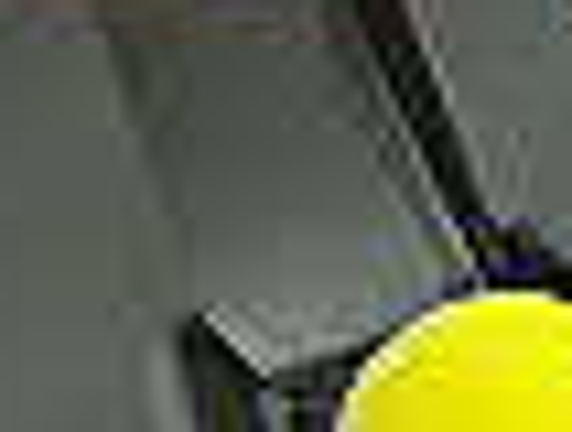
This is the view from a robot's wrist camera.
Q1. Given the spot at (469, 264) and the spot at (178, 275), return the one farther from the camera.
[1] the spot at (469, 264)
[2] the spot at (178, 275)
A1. 1

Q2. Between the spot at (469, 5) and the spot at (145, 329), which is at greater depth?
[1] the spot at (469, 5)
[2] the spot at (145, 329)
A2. 1

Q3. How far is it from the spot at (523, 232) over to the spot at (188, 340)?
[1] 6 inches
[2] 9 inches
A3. 2

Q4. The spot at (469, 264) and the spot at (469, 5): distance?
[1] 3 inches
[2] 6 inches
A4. 2

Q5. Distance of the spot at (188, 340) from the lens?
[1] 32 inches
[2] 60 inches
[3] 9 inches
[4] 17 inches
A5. 4

